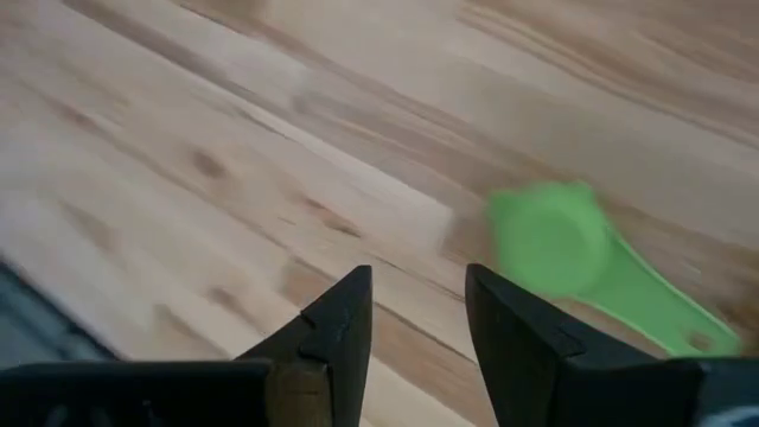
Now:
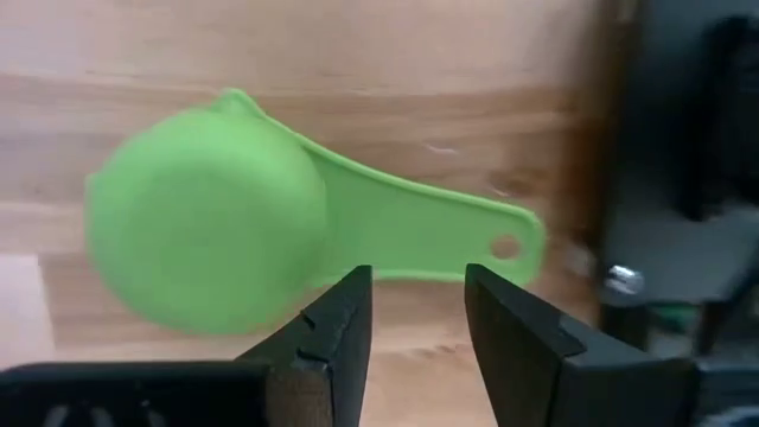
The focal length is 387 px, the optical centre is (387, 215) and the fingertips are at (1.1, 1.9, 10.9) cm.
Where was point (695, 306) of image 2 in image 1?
out of view
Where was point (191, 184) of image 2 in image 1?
[553, 221]
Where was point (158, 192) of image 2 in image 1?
[538, 218]
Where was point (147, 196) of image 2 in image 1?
[533, 217]
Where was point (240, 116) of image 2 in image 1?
[584, 198]
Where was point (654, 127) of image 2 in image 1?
out of view
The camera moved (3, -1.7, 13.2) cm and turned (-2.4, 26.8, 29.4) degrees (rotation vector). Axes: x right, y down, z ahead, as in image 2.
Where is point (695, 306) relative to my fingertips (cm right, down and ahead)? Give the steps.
Match in image 1: out of view, so can't triangulate
Depth by eye ≈ 14.0 cm
Right of the camera ≈ 11.3 cm
Down from the camera ≈ 3.4 cm
From the fingertips = (right, down, depth) - fingertips = (11.3, 3.4, 14.0) - (1.1, 1.9, 10.9) = (10.2, 1.5, 3.1) cm
Is that point where the fingertips would close? no
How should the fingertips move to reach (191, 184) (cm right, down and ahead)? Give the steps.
Match in image 1: (553, 221)
Lens distortion: small
Without the rotation = (553, 221) rotated by (2.4, -26.8, -29.4) degrees = (349, 173)
Disparity in x = 349 - 191 = 158 px
Pixels from centre = 349 - 387 = -38 px
Depth = (focal length * move right - pixels from centre * move ahead) / disparity = (387 * 3 - (-38) * 13.2) / 158 = (1161 - (-501.6)) / 158 = 1662.6 / 158 = 10.5 cm
Right of the camera = (x - centre x) * depth / focal length = (191 - 387) * 10.5 / 387 = -5.3 cm
Down from the camera = (y - centre y) * depth / focal length = (184 - 215) * 10.5 / 387 = -0.8 cm
From the fingertips = (right, down, depth) - fingertips = (-5.3, -0.8, 10.5) - (1.1, 1.9, 10.9) = (-6.4, -2.7, -0.4) cm
Is that point where the fingertips would close? no
